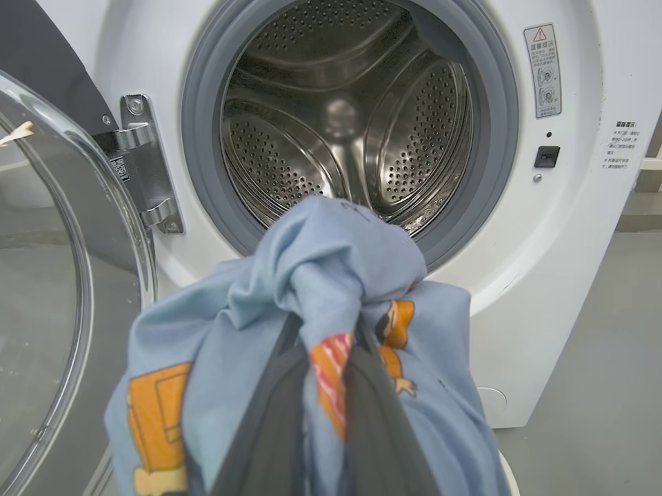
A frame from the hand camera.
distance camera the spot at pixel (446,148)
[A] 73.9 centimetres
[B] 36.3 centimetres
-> B
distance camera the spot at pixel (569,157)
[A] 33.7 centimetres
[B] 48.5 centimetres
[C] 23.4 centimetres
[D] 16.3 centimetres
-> A
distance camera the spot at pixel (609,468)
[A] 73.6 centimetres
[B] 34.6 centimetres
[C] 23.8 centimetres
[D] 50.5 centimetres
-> D
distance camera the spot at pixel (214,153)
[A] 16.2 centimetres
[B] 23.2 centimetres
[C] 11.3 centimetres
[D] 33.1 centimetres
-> D
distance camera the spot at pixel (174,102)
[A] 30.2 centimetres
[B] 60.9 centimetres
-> A
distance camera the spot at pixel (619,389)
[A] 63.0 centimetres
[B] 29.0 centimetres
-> A
